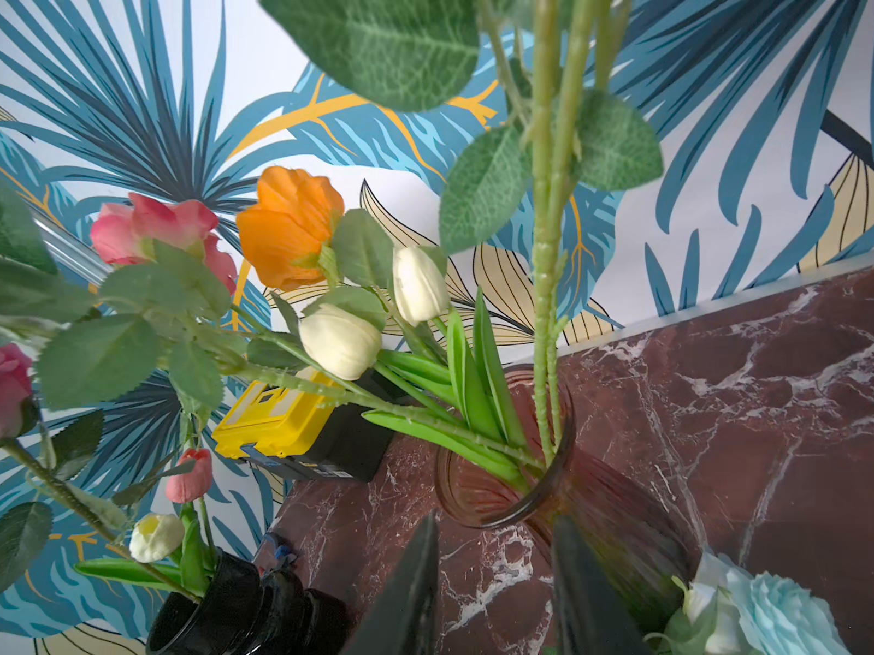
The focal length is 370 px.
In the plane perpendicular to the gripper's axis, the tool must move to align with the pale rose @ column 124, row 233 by twenty-four centimetres left and three centimetres up.
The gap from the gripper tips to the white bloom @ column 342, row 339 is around fifteen centimetres.
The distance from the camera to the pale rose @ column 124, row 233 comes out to twenty-four centimetres.
